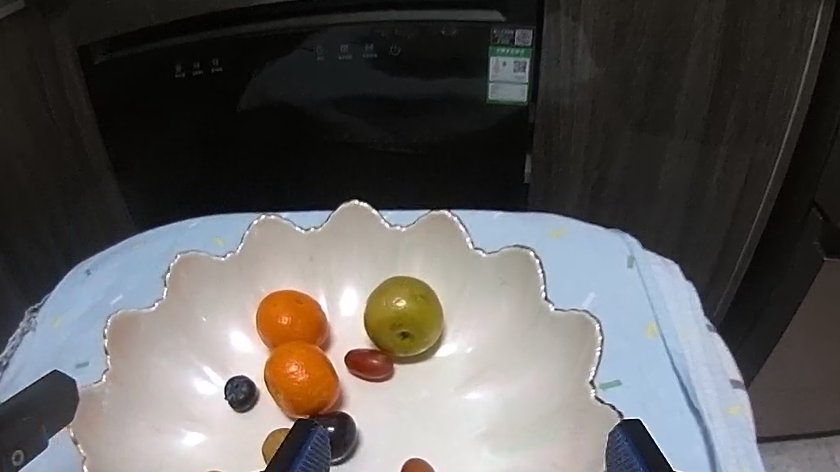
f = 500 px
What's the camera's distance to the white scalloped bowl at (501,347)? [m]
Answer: I'd estimate 0.291 m.
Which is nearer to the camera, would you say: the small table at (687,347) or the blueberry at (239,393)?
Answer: The blueberry sits closer.
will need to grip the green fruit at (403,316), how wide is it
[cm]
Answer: 4.8 cm or so.
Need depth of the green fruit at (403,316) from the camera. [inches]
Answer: 11.1 in.
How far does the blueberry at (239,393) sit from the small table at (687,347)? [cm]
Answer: Roughly 29.1 cm in a straight line.
